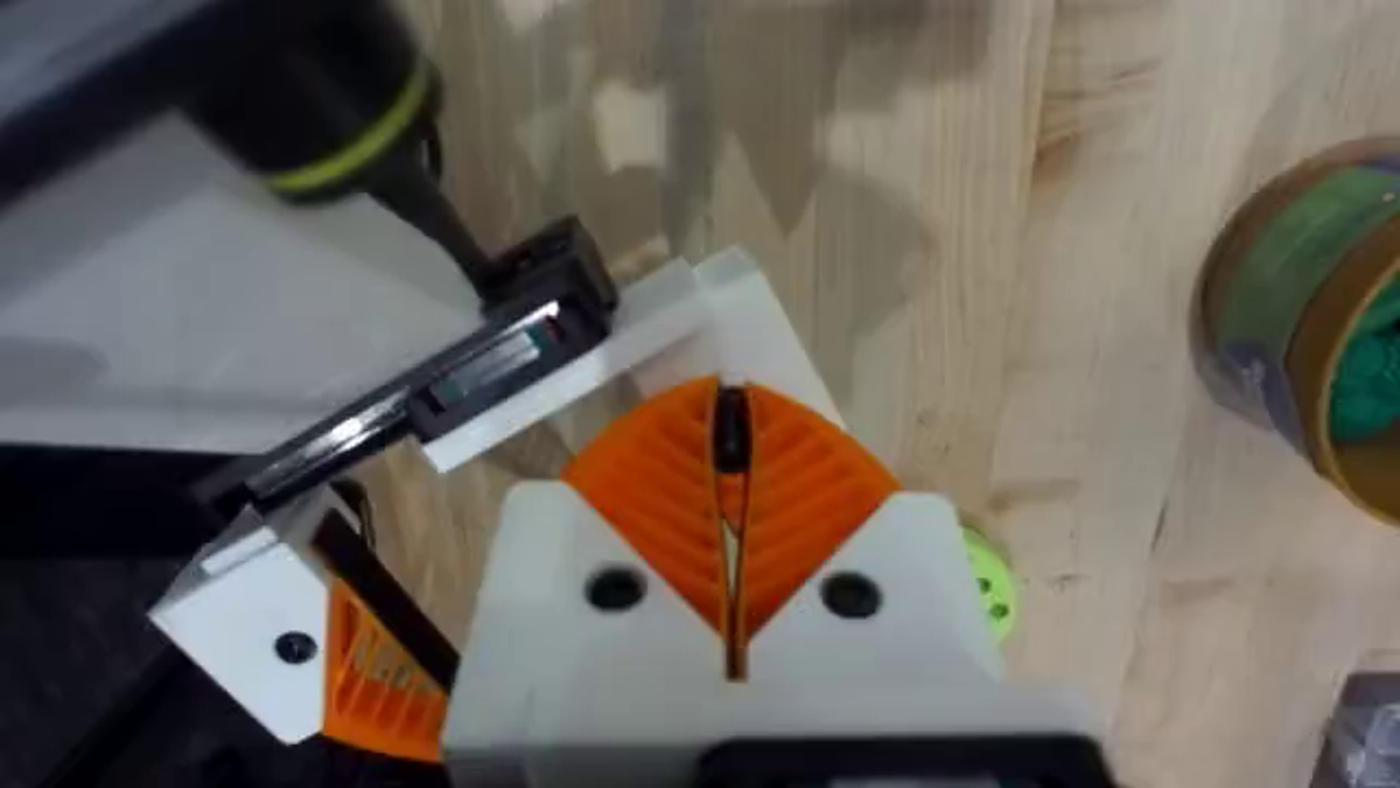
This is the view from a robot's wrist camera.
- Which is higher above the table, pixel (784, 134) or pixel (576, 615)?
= pixel (576, 615)
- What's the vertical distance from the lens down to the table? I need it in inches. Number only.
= 13.8
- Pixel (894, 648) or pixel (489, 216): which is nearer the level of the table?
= pixel (489, 216)
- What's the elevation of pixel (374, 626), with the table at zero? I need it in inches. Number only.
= 7.3
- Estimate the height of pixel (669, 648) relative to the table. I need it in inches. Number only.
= 10.7
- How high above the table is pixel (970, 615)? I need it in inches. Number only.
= 10.4
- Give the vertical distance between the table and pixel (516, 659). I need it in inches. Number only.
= 10.8
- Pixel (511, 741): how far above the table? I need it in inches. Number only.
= 11.2
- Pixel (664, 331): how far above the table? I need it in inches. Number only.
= 7.4
